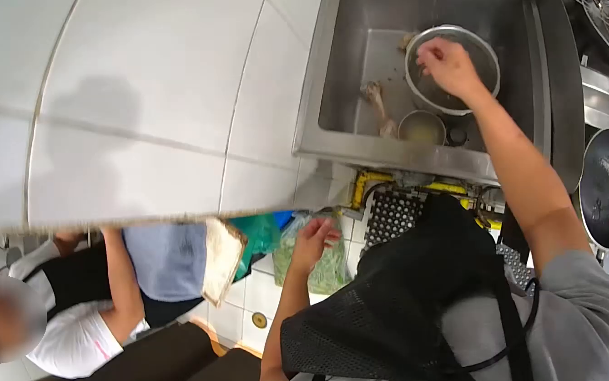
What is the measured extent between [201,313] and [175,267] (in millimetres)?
1328

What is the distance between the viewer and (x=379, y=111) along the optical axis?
0.881m

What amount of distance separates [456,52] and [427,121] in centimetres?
52.5

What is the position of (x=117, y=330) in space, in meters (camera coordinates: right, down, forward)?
(-0.479, 0.344, 0.518)

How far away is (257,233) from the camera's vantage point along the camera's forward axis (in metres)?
0.710

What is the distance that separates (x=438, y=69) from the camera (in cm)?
36.9

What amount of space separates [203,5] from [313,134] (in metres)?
0.395

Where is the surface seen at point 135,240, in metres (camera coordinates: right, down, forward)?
(-0.400, 0.114, 0.562)

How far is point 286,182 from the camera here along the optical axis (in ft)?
2.138

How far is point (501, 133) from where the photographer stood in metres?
0.316

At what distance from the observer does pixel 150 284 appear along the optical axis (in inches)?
22.50

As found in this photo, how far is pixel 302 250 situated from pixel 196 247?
0.844 ft

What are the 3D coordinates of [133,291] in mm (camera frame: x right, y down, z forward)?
(-437, 250, 575)

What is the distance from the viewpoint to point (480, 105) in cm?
33.7

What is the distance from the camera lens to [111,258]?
562 mm

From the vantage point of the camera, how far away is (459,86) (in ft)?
1.154

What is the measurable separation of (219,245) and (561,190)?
0.641 metres
